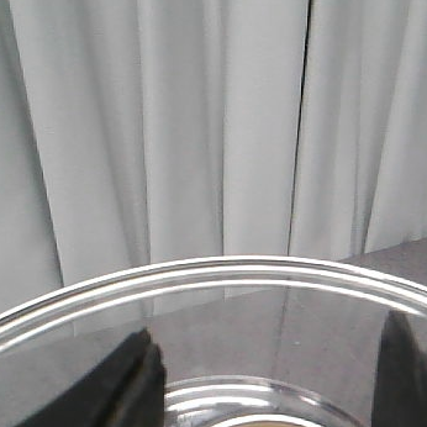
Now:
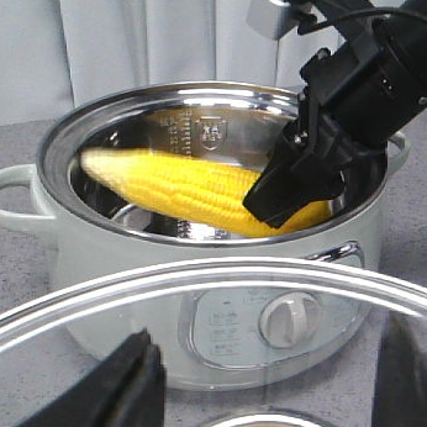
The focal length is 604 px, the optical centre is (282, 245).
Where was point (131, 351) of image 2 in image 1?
on the gripper
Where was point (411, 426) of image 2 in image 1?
on the gripper
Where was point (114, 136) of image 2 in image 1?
out of view
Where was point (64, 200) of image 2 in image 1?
out of view
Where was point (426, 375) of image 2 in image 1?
on the gripper
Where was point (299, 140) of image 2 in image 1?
out of view
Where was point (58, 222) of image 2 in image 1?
out of view
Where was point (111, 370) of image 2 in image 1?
on the gripper
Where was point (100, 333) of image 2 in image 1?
out of view
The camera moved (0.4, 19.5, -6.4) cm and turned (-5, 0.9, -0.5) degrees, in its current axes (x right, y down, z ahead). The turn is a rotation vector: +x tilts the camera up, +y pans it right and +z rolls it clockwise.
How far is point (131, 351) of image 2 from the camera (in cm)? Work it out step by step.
Match in image 1: it moves with the camera, so can't triangulate
Depth ≈ 10.6 cm
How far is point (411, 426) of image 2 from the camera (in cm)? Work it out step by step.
Match in image 1: it moves with the camera, so can't triangulate
Depth ≈ 10.2 cm
